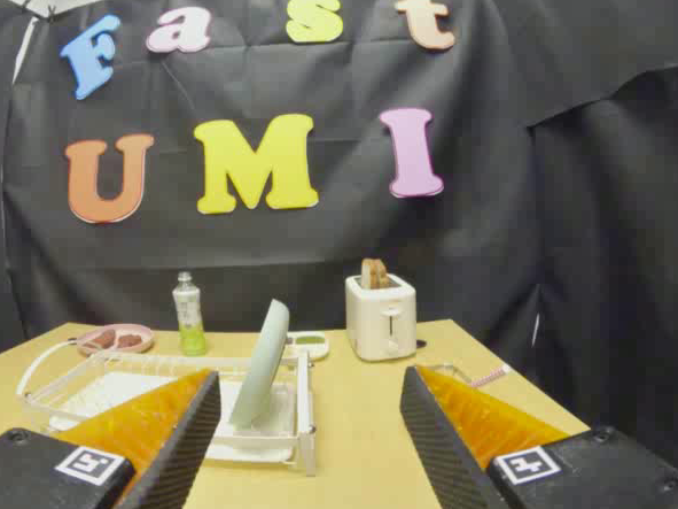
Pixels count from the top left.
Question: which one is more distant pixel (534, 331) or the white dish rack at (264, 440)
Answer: pixel (534, 331)

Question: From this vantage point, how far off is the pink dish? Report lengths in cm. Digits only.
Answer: 79.5

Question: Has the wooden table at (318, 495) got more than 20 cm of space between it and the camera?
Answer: yep

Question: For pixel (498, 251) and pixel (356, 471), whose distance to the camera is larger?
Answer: pixel (498, 251)

